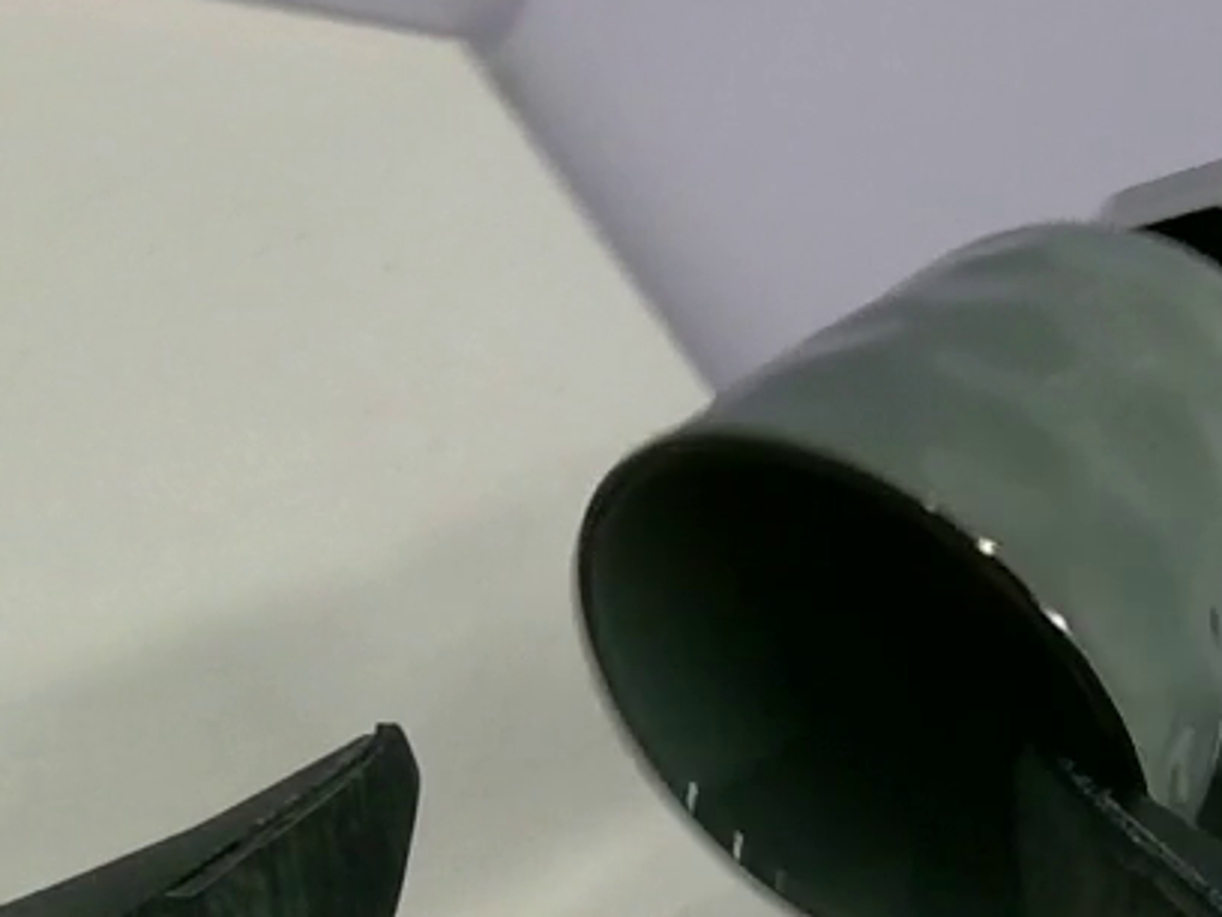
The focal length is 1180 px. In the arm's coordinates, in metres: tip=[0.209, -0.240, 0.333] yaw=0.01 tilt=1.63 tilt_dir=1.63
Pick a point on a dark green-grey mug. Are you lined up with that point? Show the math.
Dark green-grey mug: pixel (1007, 516)
Where the gripper would land if it went straight down: (712, 761)
Offset right in the picture ≈ -0.001 m
Offset up in the picture ≈ 0.003 m
Picture right, in the arm's axes = (cos(yaw), sin(yaw)) = (cos(0.01), sin(0.01)) = (1.000, 0.010)
Picture up, in the arm's axes = (-sin(yaw), cos(yaw)) = (-0.010, 1.000)
Move = offset right · picture right + offset up · picture up = -0.001 · (1.000, 0.010) + 0.003 · (-0.010, 1.000) = (-0.001, 0.003) m
Target = tip + move = (0.209, -0.240) + (-0.001, 0.003) = (0.208, -0.237) m
Length of the move = √((-0.001)² + 0.003²) = 0.003 m
Lined up (within 0.02 m)? 0.003 < 0.02, so yes
